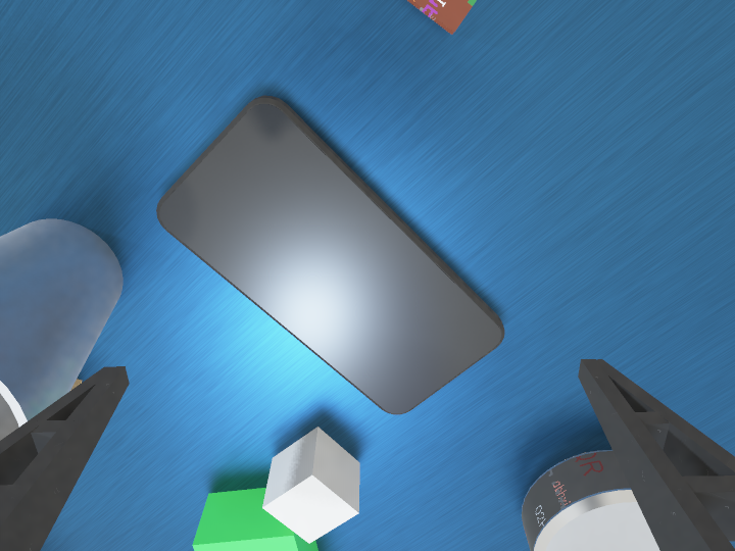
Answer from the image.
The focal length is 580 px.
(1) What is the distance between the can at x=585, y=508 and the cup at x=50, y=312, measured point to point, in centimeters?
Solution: around 25.3 centimeters
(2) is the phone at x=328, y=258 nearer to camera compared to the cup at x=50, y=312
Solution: no
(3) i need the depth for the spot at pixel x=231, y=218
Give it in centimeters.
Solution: around 24.3 centimeters
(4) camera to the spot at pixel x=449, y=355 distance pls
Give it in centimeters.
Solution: around 27.4 centimeters
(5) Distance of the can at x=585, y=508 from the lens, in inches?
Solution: around 11.2 inches
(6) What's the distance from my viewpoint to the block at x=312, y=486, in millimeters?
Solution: around 277 millimeters
